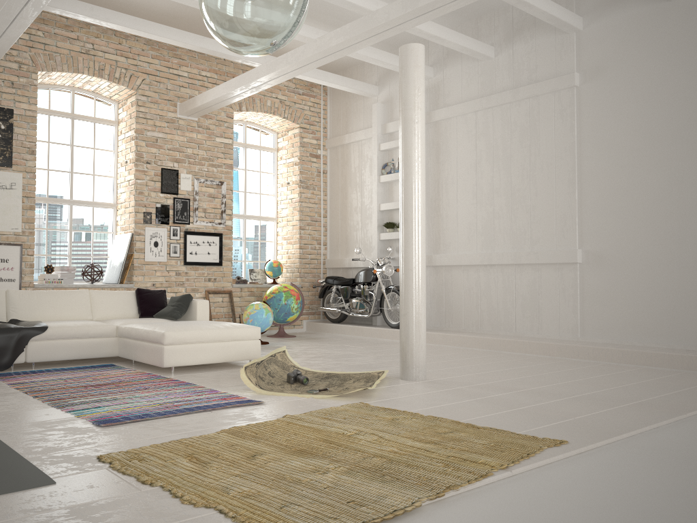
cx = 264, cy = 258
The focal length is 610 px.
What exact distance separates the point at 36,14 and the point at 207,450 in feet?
15.7

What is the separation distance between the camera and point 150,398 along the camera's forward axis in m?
4.59

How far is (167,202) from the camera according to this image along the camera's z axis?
9.35 metres

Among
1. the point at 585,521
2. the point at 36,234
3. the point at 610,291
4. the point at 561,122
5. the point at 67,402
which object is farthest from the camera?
the point at 36,234

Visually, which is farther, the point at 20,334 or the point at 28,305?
the point at 28,305

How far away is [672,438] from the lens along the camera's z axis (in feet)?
11.8

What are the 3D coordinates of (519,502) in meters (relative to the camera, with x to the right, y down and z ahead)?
(1.06, 1.02, 2.53)

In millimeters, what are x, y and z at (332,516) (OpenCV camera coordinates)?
(256, 975, 2294)

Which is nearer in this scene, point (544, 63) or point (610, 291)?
point (610, 291)

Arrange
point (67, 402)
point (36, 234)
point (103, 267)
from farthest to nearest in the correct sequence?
1. point (103, 267)
2. point (36, 234)
3. point (67, 402)

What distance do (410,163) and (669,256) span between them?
3.56 metres

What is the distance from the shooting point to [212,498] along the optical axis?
2471 mm

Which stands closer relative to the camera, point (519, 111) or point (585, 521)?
point (585, 521)

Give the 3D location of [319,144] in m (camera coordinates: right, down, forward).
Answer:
(1.02, -2.11, 11.28)

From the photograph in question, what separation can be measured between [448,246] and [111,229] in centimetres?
521

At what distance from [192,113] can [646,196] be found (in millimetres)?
6224

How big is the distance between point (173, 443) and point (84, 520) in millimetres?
1070

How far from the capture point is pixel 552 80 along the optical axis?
25.9 feet

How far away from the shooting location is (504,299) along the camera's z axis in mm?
8429

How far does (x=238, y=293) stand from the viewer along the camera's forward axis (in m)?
10.1

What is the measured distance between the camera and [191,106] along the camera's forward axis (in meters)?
9.17

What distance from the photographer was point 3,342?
19.2ft

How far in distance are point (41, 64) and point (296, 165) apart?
4650 millimetres
